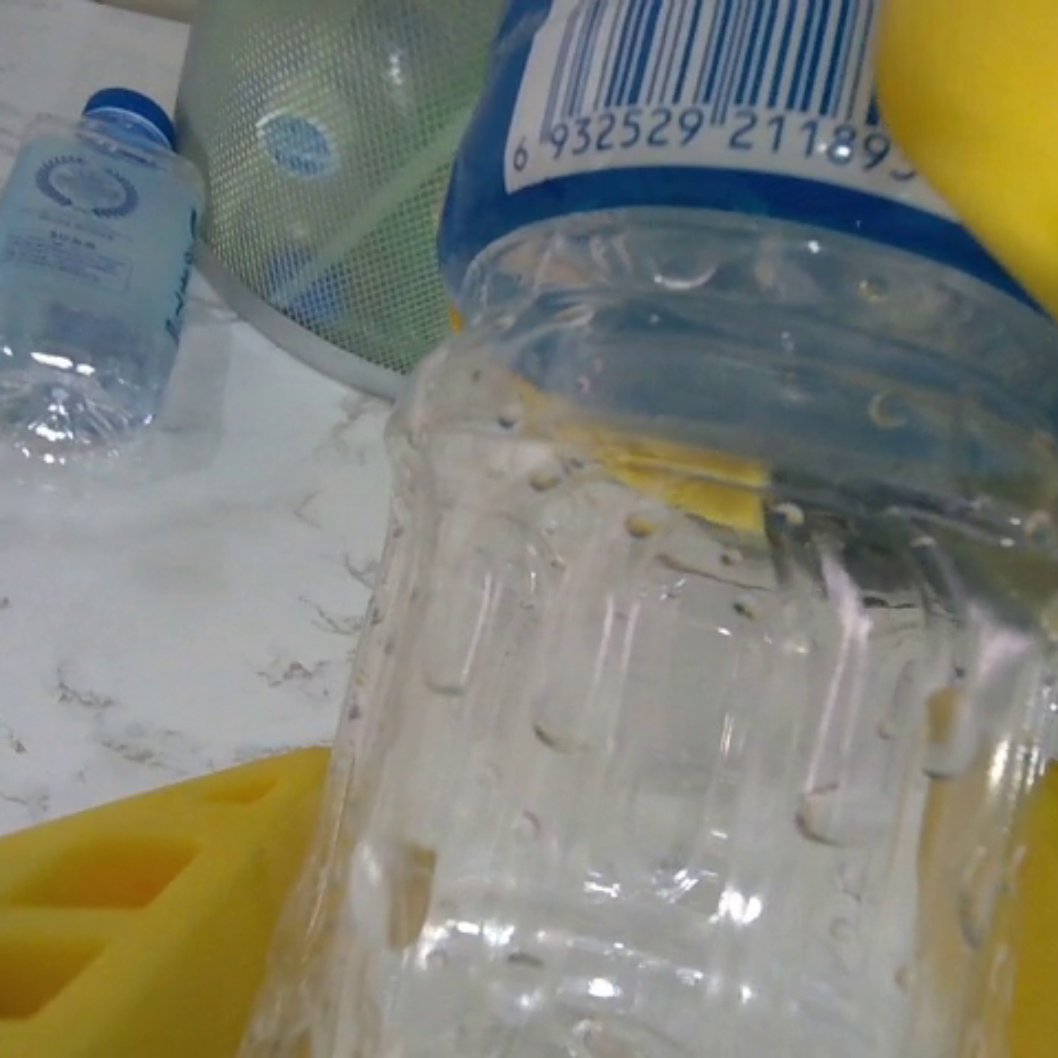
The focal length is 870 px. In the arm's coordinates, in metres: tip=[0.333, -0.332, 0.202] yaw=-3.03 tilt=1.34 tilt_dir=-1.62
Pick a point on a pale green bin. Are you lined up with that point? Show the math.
Pale green bin: at (342, 199)
Spot straight below the gripper: below the picture
Gap right in the picture ≈ -0.061 m
Gap up in the picture ≈ 0.255 m
Picture right, in the arm's axes = (cos(yaw), sin(yaw)) = (cos(-3.03), sin(-3.03)) = (-0.994, -0.111)
Picture up, in the arm's axes = (-sin(yaw), cos(yaw)) = (0.111, -0.994)
Move = gap right · picture right + gap up · picture up = -0.061 · (-0.994, -0.111) + 0.255 · (0.111, -0.994) = (0.089, -0.247) m
Goal = tip + move = (0.333, -0.332) + (0.089, -0.247) = (0.422, -0.579) m
Length of the move = √(0.089² + (-0.247)²) = 0.263 m
Lined up (within 0.02 m)? 0.263 ≥ 0.02, so no
